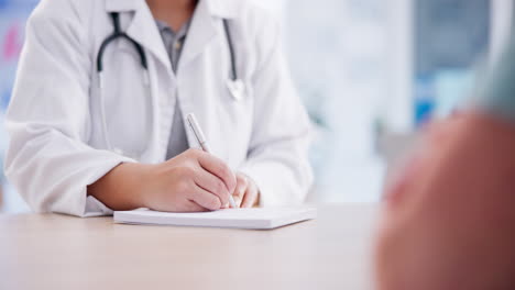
**Question:** In the real world, how long is the pen? Give it in centimeters.
**Answer:** 13.0 cm

**Question:** In the real world, how long is the notepad? Give it in centimeters.
**Answer:** 21.8 cm

**Question:** depth of the stethoscope
Give it in centimeters.
**Answer:** 133.3 cm

**Question:** Would a ruler show the stethoscope as wider than 10 cm? Reply YES or NO.
**Answer:** YES

